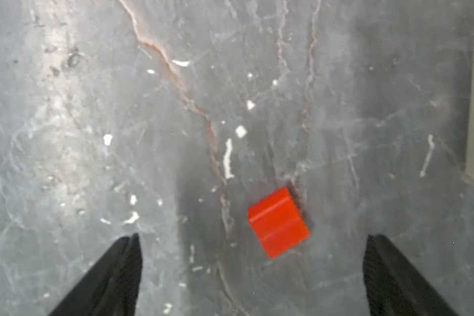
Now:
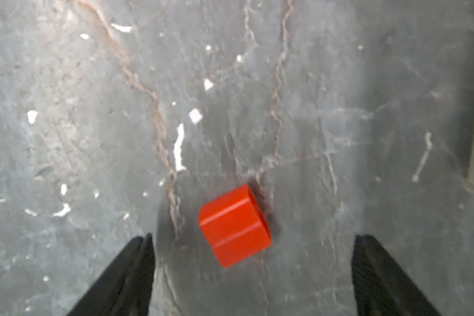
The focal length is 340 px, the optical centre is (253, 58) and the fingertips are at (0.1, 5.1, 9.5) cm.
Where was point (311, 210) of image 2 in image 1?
[338, 206]
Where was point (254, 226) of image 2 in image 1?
[292, 222]
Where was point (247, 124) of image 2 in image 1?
[283, 136]
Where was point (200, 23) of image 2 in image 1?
[243, 56]
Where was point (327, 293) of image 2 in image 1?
[354, 278]
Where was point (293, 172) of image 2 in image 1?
[322, 174]
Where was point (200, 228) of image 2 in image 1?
[248, 226]
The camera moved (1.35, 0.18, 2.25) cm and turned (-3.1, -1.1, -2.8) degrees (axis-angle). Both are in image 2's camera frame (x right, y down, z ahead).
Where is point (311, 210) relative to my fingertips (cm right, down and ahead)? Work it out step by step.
In image 1: (338, 206)
Lens distortion: small
Without the rotation = (338, 206) rotated by (3.1, 1.1, 2.8) degrees = (336, 189)
Shift in x = 336 - 311 = 25 px
Pixels from centre = 336 - 253 = 83 px
Depth = (focal length * move right - pixels from centre * move ahead) / shift = (340 * 1.35 - 83 * 2.25) / 25 = (459 - 186.75) / 25 = 272.25 / 25 = 10.9 cm
Right of the camera ~ 1.9 cm
Down from the camera ~ 4.6 cm
Offset = (right, down, depth) - fingertips = (1.9, 4.6, 10.9) - (0.1, 5.1, 9.5) = (1.8, -0.5, 1.4) cm
Would closing now pinch that exact spot? maybe
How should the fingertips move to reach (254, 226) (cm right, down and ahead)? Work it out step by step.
In image 1: (292, 222)
Lens distortion: small
Without the rotation = (292, 222) rotated by (3.1, 1.1, 2.8) degrees = (290, 202)
Shift in x = 290 - 254 = 36 px
Pixels from centre = 290 - 253 = 37 px
Depth = (focal length * move right - pixels from centre * move ahead) / shift = (340 * 1.35 - 37 * 2.25) / 36 = (459 - 83.25) / 36 = 375.75 / 36 = 10.4 cm
Right of the camera ~ 0.0 cm
Down from the camera ~ 4.8 cm
Offset = (right, down, depth) - fingertips = (0.0, 4.8, 10.4) - (0.1, 5.1, 9.5) = (-0.1, -0.3, 0.9) cm
Would closing now pinch that exact spot? maybe
